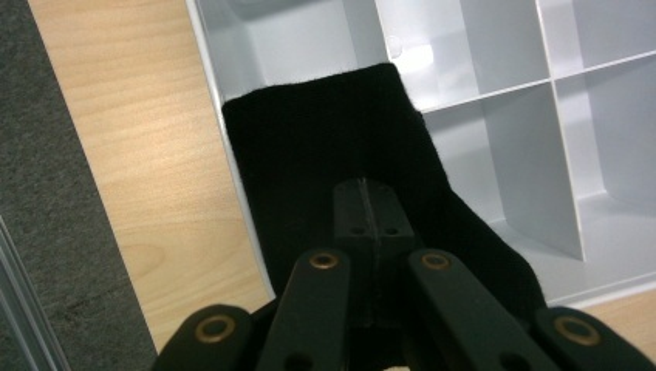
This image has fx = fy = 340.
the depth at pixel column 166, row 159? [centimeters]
17.8 cm
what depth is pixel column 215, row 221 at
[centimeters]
18.3 cm
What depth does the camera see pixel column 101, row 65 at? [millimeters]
171 mm
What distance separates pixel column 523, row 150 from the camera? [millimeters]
160 mm
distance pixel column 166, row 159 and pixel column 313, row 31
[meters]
0.103 m
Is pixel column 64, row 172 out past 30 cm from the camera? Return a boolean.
true
